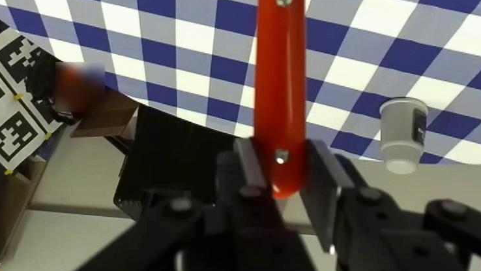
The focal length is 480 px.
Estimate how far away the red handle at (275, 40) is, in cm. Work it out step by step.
Real size ≈ 1.5 cm
Endpoints: (257, 40), (304, 40)
Size in the image = 304 − 257 = 47 px
Distance from the camera = focal length × real size ÷ size in the image = 480 × 1.5 ÷ 47 = 15.3 cm
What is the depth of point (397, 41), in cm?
43.2
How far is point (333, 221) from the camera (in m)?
0.139
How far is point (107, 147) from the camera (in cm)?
245.5
